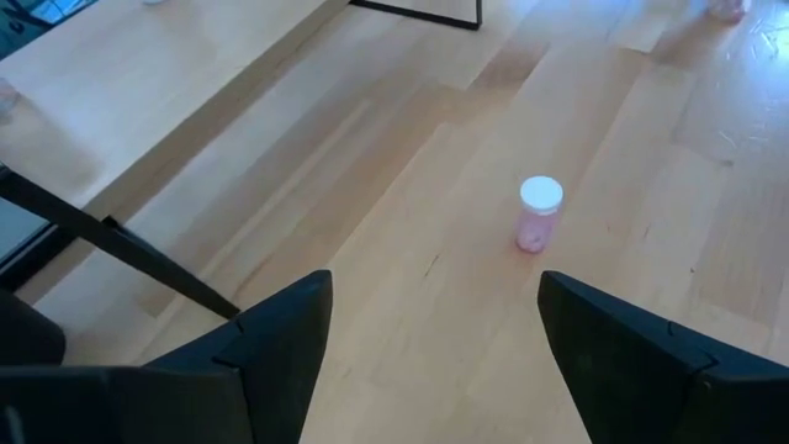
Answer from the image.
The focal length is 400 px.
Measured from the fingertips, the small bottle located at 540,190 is 6.8 inches away.
